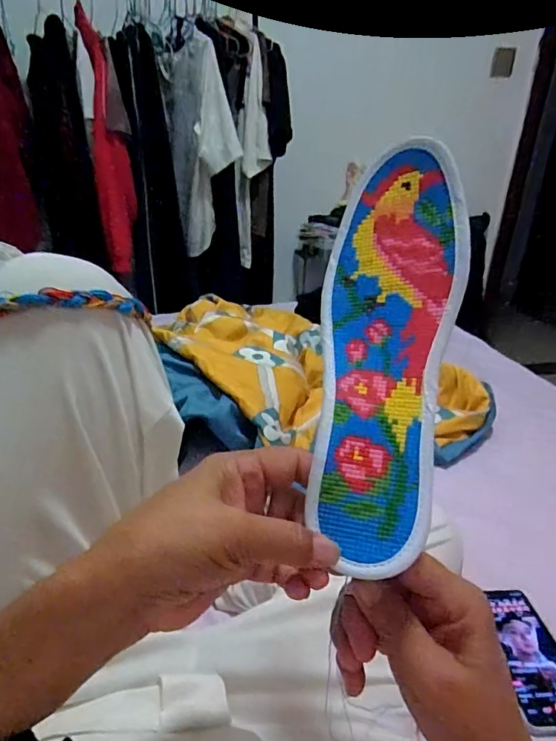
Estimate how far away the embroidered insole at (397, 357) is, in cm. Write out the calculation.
Edge pixels: (417, 137), (350, 578)
Physical size ≈ 24.1 cm
Size in the image = √((417 − 350)² + (578 − 137)²) = 446 px
Focal length ≈ 490 px
Depth = focal length × physical size ÷ size in the image = 490 × 24.1 ÷ 446 = 26.5 cm
